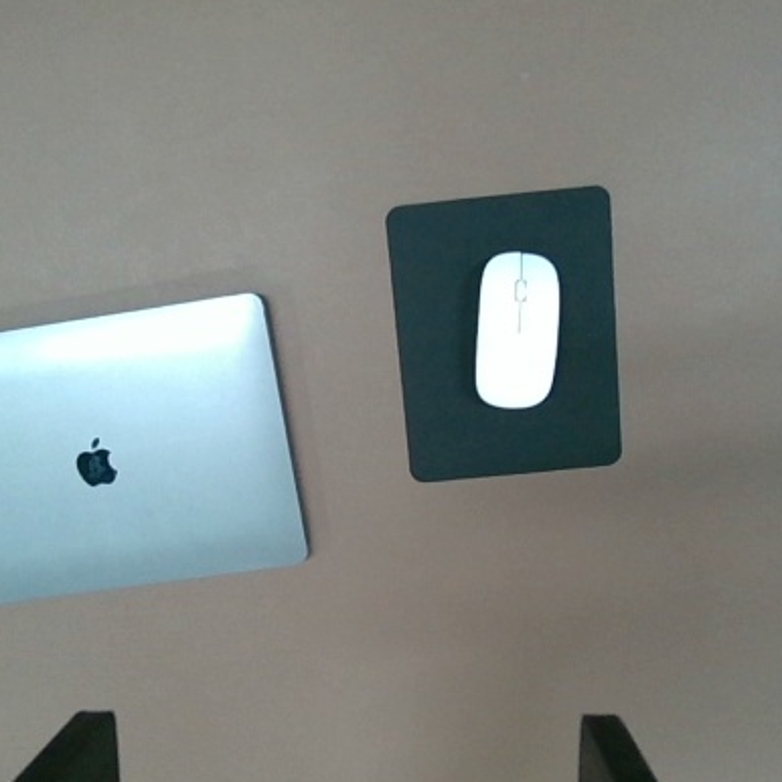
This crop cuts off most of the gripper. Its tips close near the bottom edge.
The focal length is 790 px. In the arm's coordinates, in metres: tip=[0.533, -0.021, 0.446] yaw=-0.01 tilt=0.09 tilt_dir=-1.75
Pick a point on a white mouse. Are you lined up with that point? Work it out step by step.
White mouse: pixel (519, 306)
Spot straight below the gripper: (392, 436)
Gap right in the image ≈ 0.093 m
Gap up in the image ≈ 0.097 m
Image right, in the arm's axes = (cos(yaw), sin(yaw)) = (cos(-0.01), sin(-0.01)) = (1.000, -0.010)
Image up, in the arm's axes = (-sin(yaw), cos(yaw)) = (0.010, 1.000)
Move = gap right · image right + gap up · image up = 0.093 · (1.000, -0.010) + 0.097 · (0.010, 1.000) = (0.094, 0.096) m
Target = tip + move = (0.533, -0.021) + (0.094, 0.096) = (0.627, 0.075) m
Length of the move = √(0.094² + 0.096²) = 0.134 m
Lined up (within 0.02 m)? 0.134 ≥ 0.02, so no
